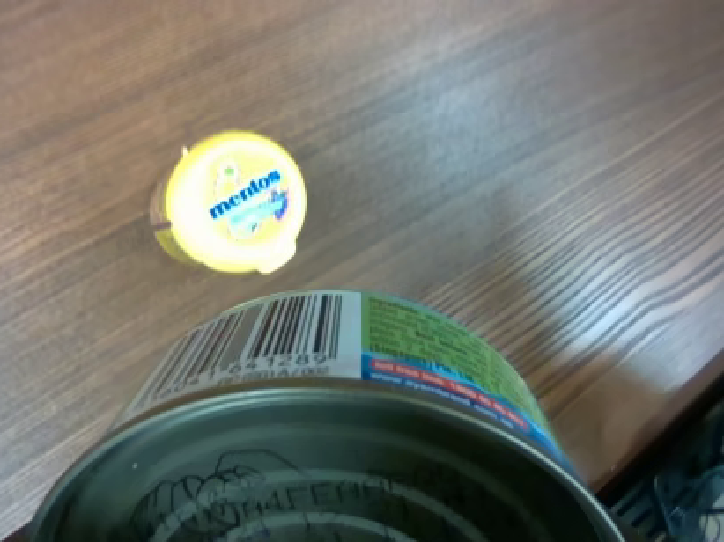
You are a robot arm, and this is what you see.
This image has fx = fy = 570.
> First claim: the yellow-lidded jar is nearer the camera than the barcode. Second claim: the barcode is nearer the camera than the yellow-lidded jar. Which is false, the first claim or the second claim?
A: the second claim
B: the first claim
B: the first claim
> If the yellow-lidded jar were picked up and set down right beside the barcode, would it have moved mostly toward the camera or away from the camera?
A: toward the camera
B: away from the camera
A: toward the camera
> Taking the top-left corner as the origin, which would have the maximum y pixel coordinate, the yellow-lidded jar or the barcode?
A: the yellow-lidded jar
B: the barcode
B: the barcode
